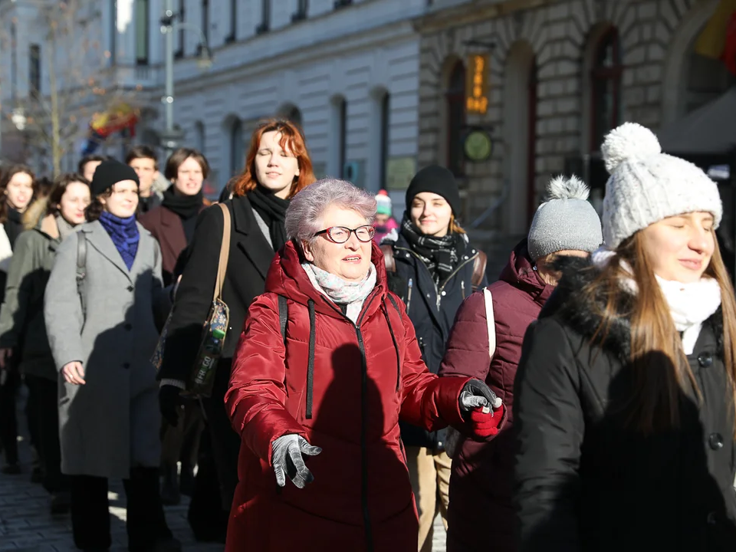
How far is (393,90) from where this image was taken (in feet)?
92.2

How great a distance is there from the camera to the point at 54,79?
111 ft

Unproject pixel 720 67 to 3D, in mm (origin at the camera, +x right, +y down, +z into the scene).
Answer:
(5919, -3510, 20491)

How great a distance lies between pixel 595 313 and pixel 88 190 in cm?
518

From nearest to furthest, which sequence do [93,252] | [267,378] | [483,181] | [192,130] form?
1. [267,378]
2. [93,252]
3. [483,181]
4. [192,130]

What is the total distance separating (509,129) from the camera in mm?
24730

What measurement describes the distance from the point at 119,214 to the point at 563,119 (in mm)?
17220

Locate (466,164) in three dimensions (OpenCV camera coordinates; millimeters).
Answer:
(2088, -2365, 25836)

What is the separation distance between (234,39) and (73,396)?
31983mm

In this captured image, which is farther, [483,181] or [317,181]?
[483,181]

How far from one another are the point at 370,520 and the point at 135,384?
2.91 metres

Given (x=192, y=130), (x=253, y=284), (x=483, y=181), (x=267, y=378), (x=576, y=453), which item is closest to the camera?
(x=576, y=453)

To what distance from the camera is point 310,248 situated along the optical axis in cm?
384

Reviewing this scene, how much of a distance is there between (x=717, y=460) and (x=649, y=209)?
1.84 ft

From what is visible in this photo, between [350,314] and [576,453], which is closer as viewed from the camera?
[576,453]

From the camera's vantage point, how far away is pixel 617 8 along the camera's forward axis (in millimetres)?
21095

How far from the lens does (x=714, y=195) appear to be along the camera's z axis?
2739 mm

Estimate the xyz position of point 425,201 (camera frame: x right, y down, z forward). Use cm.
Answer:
(27, -35, 570)

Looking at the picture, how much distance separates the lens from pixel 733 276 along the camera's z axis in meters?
14.5

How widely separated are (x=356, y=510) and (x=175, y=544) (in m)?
2.77

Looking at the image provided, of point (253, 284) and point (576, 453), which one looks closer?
point (576, 453)

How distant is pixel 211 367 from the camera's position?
5.01m

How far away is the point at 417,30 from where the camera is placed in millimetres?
27004
